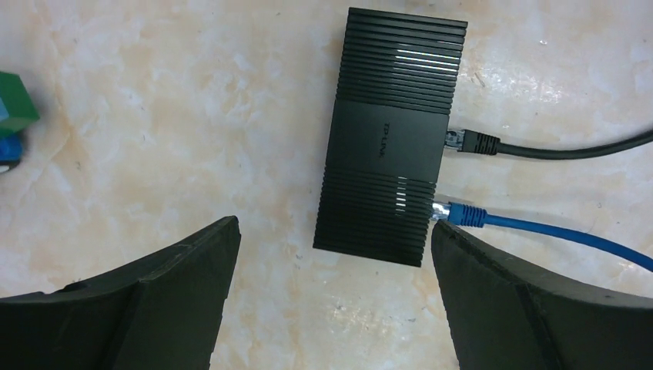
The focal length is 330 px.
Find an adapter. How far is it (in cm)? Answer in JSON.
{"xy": [402, 49], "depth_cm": 18.2}
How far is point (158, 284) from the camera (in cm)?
8.2
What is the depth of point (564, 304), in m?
0.06
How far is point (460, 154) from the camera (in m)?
0.21
